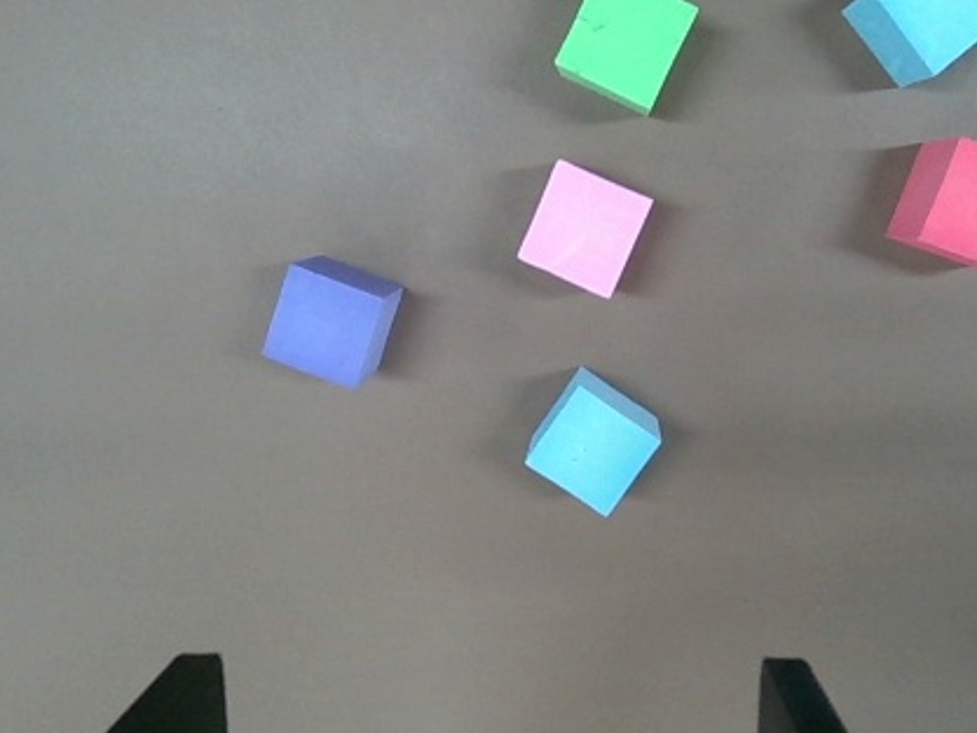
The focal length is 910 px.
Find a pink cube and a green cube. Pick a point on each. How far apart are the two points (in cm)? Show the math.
Pink cube: at (971, 207), depth ≈ 50.8 cm
Green cube: at (626, 36), depth ≈ 49.8 cm
Offset across the image ≈ 21.5 cm
Depth offset = 50.8 − 49.8 = 1.0 cm
Total distance = √(offset across the image² + depth offset²) = √(21.5² + 1.0²) = 21.5 cm
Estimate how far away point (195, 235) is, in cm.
59.3
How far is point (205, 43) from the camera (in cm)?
56.9
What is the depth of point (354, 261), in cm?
59.2
